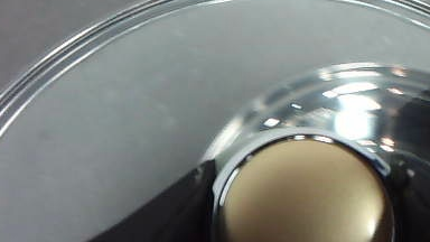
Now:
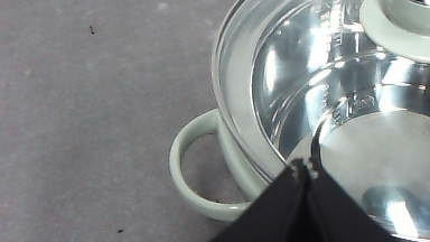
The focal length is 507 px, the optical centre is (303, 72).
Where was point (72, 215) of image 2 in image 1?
out of view
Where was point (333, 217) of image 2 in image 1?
on the gripper
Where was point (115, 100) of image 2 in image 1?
hidden
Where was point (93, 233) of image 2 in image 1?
out of view
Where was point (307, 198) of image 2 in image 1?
on the gripper
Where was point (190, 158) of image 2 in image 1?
out of view
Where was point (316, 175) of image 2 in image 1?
on the gripper
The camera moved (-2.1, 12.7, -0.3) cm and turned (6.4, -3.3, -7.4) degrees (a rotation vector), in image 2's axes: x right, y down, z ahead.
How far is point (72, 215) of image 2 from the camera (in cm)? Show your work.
Match in image 1: out of view, so can't triangulate
Estimated depth ≈ 38.3 cm
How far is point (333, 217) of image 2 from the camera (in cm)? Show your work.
Match in image 1: it moves with the camera, so can't triangulate
Estimated depth ≈ 9.6 cm
